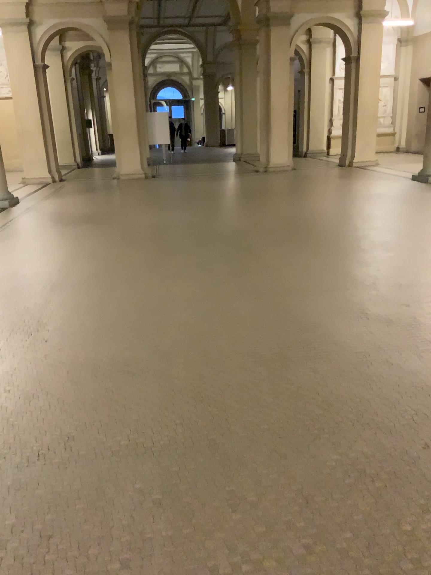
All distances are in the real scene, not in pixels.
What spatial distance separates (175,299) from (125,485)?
2286mm

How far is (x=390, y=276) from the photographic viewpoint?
15.0 feet

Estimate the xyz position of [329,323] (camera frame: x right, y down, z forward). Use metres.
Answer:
(0.88, 0.32, 3.63)

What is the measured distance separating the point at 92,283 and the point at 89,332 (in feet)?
3.87

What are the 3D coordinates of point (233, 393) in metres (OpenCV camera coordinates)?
(0.11, 0.65, 2.76)

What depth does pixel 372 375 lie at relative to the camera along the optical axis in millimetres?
2877

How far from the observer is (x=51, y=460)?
2254mm

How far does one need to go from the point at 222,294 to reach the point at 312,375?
157 cm

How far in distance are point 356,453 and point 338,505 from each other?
1.15 ft

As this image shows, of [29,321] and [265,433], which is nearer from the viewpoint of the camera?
[265,433]

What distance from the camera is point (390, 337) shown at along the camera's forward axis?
3363 mm

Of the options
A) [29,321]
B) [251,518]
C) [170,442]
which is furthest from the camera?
[29,321]

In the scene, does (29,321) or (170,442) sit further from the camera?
(29,321)

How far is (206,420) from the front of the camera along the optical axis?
2520 mm

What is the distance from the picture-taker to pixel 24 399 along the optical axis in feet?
9.10

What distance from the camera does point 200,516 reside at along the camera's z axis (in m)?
1.90

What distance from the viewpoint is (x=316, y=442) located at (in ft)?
7.58

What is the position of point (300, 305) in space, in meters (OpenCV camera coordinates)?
(0.72, 0.20, 3.99)

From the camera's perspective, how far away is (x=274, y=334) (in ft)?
11.4

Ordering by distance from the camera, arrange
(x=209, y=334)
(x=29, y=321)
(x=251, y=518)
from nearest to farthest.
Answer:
(x=251, y=518), (x=209, y=334), (x=29, y=321)

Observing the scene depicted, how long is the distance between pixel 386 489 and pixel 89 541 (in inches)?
47.9

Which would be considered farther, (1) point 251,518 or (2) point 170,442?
(2) point 170,442

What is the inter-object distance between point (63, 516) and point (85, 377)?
113 centimetres
